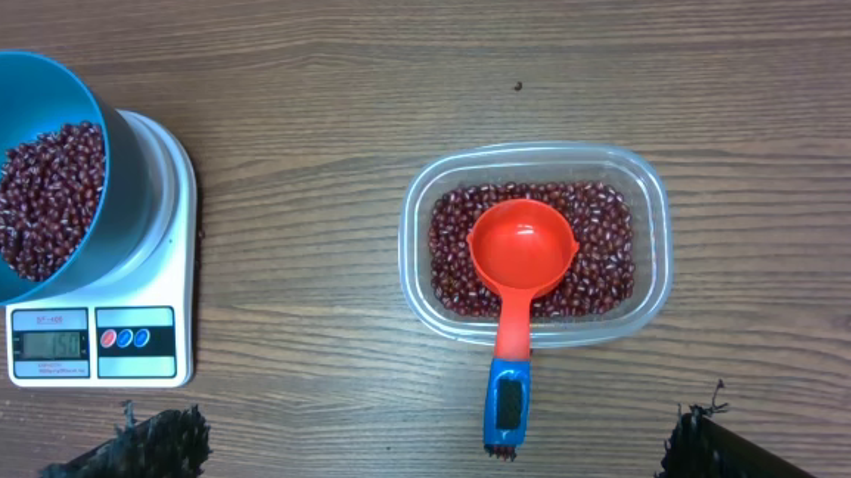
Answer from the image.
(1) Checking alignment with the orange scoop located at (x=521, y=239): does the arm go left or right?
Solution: right
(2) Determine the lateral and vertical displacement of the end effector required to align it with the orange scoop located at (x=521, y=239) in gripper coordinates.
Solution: 52 millimetres to the right, 46 millimetres down
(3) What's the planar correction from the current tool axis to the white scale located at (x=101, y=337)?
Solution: 267 millimetres to the left, 136 millimetres down
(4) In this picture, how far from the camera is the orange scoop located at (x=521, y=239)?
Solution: 314 millimetres
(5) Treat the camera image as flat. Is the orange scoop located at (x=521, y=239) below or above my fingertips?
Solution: above
